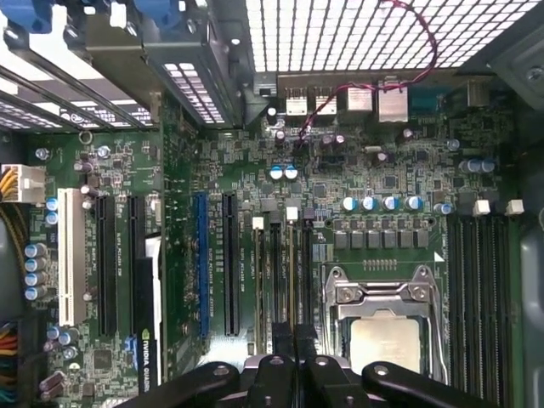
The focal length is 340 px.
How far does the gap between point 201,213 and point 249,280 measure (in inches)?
2.11

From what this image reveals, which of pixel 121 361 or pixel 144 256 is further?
pixel 121 361

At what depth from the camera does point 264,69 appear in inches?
7.08

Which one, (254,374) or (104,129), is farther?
(104,129)

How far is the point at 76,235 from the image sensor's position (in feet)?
0.693

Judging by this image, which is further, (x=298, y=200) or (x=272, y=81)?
(x=298, y=200)

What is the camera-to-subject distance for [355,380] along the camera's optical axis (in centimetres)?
9.8

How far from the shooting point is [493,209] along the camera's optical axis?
201mm

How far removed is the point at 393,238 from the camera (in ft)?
0.696

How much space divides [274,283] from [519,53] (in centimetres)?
17.6

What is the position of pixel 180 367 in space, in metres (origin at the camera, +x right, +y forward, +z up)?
(-0.045, 0.167, -0.079)

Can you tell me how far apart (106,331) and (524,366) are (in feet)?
0.875

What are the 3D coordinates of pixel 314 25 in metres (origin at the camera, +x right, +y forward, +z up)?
(0.018, 0.137, 0.075)

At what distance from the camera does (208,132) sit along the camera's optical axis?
0.727ft

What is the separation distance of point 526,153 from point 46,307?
322 mm

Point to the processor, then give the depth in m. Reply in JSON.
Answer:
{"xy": [387, 341], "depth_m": 0.209}

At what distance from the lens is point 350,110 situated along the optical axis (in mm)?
195

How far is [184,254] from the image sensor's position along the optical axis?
178 millimetres
